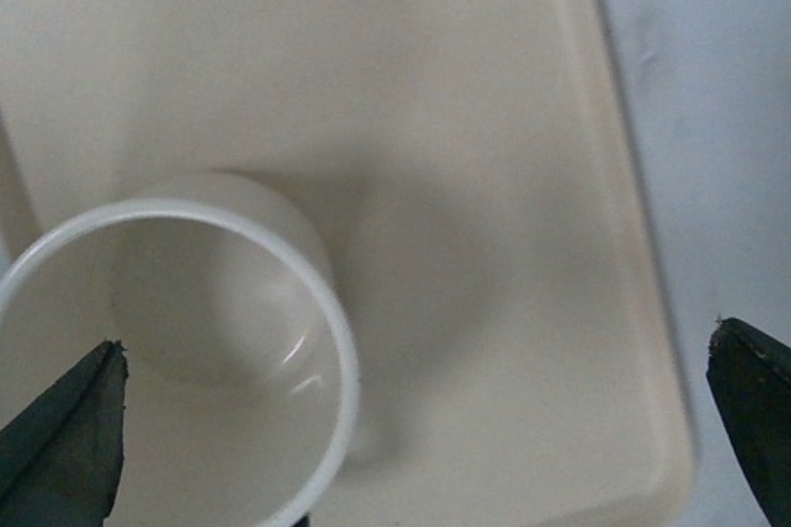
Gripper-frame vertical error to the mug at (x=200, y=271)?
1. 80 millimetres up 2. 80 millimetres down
2

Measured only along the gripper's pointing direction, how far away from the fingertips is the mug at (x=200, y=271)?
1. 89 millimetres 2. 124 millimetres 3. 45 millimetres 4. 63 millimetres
2

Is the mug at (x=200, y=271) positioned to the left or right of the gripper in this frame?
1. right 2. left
2

